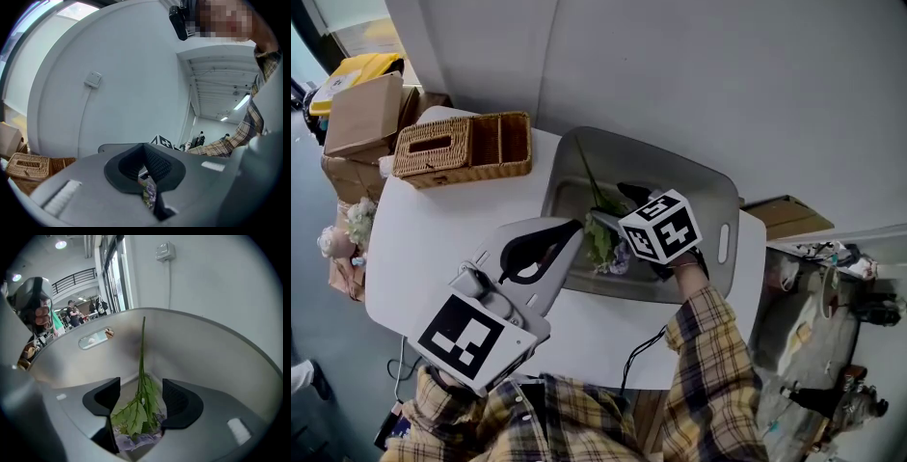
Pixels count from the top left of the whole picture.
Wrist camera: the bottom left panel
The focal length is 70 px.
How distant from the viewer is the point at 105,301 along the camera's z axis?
114.54 inches

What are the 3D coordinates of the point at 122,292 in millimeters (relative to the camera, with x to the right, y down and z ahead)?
(-407, -1152, 1159)

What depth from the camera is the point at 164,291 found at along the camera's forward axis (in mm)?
273

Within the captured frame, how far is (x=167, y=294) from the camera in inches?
10.66

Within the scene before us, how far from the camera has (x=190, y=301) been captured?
203 mm

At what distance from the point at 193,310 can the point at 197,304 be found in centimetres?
3.1

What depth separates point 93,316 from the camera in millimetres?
2471

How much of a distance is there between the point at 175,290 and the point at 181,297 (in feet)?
0.152

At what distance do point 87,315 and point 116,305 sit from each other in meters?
2.781

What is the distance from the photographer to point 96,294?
3002mm

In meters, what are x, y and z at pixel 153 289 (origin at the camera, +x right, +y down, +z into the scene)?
(0.068, -0.331, 0.315)

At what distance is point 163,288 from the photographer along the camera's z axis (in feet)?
0.877

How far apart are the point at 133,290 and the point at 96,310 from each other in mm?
3484

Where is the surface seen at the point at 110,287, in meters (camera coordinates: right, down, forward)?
(-1.239, -2.287, 1.976)

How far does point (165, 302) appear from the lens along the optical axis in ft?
0.999

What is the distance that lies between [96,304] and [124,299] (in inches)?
108.37

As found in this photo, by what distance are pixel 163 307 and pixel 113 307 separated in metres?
2.999

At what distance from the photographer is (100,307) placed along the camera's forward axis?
2710mm
